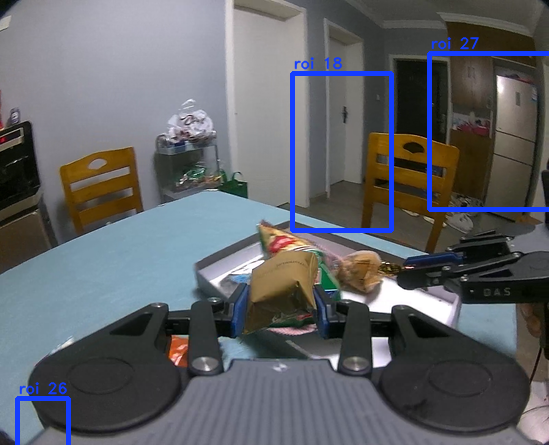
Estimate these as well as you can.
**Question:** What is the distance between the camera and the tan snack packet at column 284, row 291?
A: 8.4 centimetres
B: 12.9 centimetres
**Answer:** B: 12.9 centimetres

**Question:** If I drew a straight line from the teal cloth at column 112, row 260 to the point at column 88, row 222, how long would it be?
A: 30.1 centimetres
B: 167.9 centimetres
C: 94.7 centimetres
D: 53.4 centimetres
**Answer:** C: 94.7 centimetres

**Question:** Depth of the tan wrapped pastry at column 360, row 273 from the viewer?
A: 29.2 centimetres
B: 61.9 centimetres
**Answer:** A: 29.2 centimetres

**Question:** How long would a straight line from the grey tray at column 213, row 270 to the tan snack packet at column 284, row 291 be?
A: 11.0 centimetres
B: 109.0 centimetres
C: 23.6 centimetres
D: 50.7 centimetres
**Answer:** C: 23.6 centimetres

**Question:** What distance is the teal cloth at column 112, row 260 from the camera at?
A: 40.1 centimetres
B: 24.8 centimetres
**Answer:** A: 40.1 centimetres

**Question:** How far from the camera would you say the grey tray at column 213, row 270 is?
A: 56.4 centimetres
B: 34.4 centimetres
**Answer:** B: 34.4 centimetres

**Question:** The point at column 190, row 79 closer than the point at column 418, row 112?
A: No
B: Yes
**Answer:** B: Yes

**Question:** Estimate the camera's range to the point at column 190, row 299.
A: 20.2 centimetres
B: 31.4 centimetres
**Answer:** B: 31.4 centimetres

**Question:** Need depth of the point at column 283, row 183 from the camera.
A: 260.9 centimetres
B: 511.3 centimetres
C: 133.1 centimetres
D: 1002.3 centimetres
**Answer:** A: 260.9 centimetres

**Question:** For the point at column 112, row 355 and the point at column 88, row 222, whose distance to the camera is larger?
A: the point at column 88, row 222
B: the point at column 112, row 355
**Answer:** A: the point at column 88, row 222

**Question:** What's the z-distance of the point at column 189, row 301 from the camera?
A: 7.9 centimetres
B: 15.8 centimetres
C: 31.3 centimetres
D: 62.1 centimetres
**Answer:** C: 31.3 centimetres

